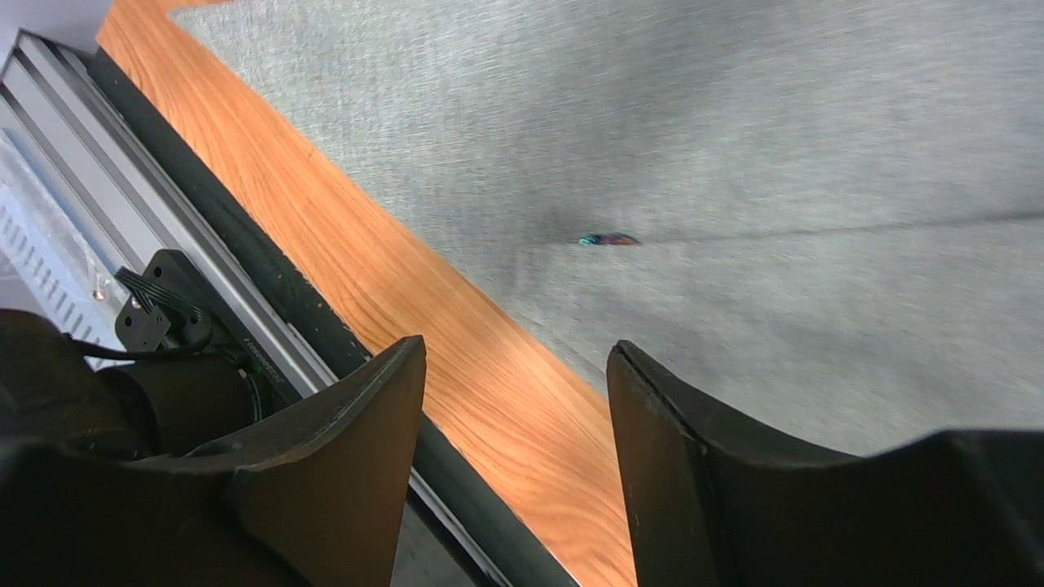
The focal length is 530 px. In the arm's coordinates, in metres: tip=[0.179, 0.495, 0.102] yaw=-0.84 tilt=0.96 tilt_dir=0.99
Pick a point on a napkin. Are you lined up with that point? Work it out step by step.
Napkin: at (736, 147)
Where the gripper would land if lowered vertically: (583, 336)
Offset right in the image ≈ 0.062 m
Offset up in the image ≈ 0.073 m
Image right, in the arm's axes = (cos(yaw), sin(yaw)) = (cos(-0.84), sin(-0.84)) = (0.667, -0.745)
Image up, in the arm's axes = (-sin(yaw), cos(yaw)) = (0.745, 0.667)
Move = offset right × image right + offset up × image up = 0.062 × (0.667, -0.745) + 0.073 × (0.745, 0.667) = (0.096, 0.003) m
New position = tip + move = (0.179, 0.495) + (0.096, 0.003) = (0.275, 0.498) m
Distance to move = √(0.096² + 0.003²) = 0.096 m
Lined up (within 0.02 m)? 0.096 ≥ 0.02, so no
